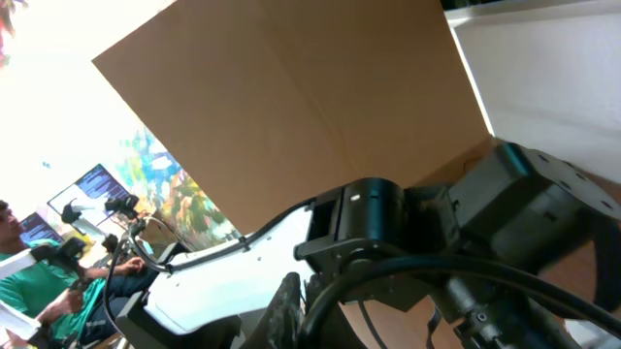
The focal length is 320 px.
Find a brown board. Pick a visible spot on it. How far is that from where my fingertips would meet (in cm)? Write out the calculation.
Where the fingertips would meet: at (307, 289), depth ≈ 9.5 cm
Brown board: at (301, 96), depth ≈ 83.3 cm
Ahead = object depth − fingertip depth = 83.3 − 9.5 = 73.8 cm
Right of the fingertips ≈ -1.7 cm
Down from the fingertips ≈ -24.1 cm
Total distance = √(ahead² + right² + down²) = √(73.8² + (-1.7)² + (-24.1)²) = 77.7 cm
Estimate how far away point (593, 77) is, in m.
0.559
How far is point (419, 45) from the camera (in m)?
0.830
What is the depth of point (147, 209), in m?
2.492
